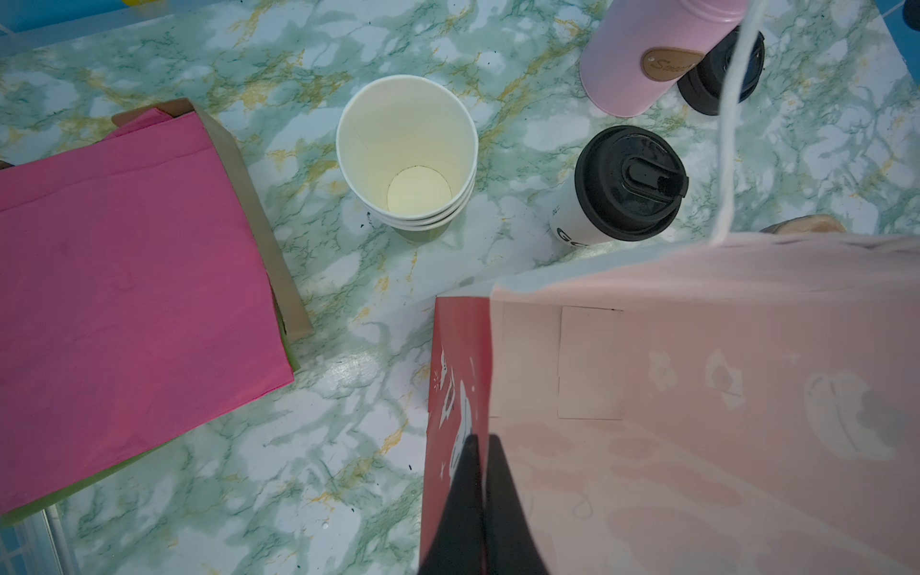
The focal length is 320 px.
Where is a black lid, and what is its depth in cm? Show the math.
Position in the image: (630, 176)
Edges: (577, 161), (679, 205)
Size in the image = √((679 − 577)² + (205 − 161)²) = 111 px
True size ≈ 8.1 cm
Depth = focal length × true size ÷ size in the image = 320 × 8.1 ÷ 111 = 23.4 cm
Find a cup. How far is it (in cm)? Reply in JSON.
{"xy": [407, 138], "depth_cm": 25.9}
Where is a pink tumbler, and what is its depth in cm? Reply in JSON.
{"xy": [653, 39], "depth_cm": 29.1}
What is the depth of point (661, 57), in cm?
30.1
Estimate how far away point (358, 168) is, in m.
0.220
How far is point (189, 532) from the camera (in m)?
0.283
